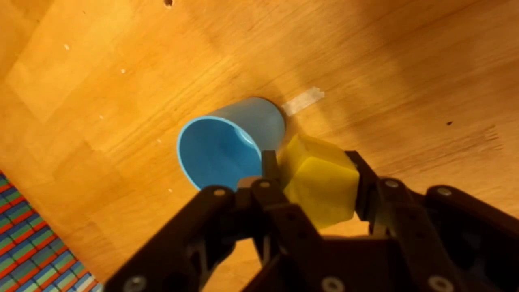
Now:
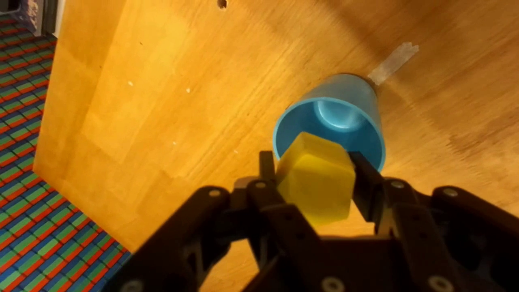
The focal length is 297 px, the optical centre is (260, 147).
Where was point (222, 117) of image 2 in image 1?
[151, 105]
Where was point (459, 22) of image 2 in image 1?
[357, 83]
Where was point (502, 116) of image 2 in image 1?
[377, 169]
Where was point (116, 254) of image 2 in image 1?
[24, 211]
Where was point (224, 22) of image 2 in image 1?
[167, 19]
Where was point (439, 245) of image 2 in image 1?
on the gripper
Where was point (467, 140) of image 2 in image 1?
hidden
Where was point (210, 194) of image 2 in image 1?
on the gripper
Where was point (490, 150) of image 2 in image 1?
hidden
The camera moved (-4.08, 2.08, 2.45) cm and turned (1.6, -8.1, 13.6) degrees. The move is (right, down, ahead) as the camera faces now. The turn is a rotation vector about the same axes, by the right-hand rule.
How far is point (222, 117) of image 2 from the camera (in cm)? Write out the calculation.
In image 1: (151, 105)
Lens distortion: small
Without the rotation = (151, 105) rotated by (-1.6, 8.1, -13.6) degrees = (191, 136)
Parallax in x = 191 - 222 = -31 px
Pixels from centre = 191 - 260 = -69 px
Depth = (focal length * move right - pixels from centre * move ahead) / parallax = (297 * (-4.08) - (-69) * 2.45) / (-31) = (-1211.76 - (-169.05)) / (-31) = -1042.71 / (-31) = 33.6 cm
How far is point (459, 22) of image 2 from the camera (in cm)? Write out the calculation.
In image 1: (357, 83)
Lens distortion: small
Without the rotation = (357, 83) rotated by (-1.6, 8.1, -13.6) degrees = (387, 61)
Parallax in x = 387 - 459 = -72 px
Pixels from centre = 387 - 260 = 127 px
Depth = (focal length * move right - pixels from centre * move ahead) / parallax = (297 * (-4.08) - 127 * 2.45) / (-72) = (-1211.76 - 311.15) / (-72) = -1522.91 / (-72) = 21.2 cm
